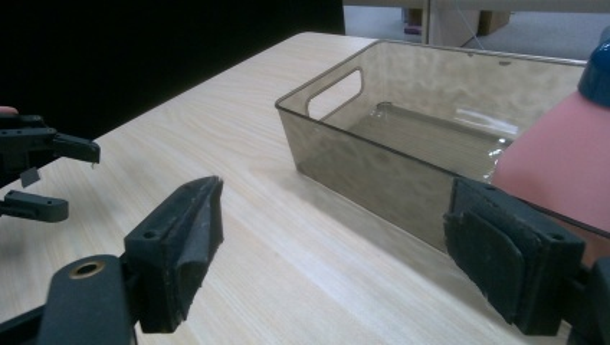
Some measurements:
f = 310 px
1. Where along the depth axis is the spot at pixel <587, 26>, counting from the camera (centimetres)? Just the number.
181.6
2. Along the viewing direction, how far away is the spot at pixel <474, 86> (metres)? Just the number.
0.293
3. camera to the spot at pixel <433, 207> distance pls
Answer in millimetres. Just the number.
195
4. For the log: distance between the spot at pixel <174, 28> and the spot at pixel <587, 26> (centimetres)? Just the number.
225.4
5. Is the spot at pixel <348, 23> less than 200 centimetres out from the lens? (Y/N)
N
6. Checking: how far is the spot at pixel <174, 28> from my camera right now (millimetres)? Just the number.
1015
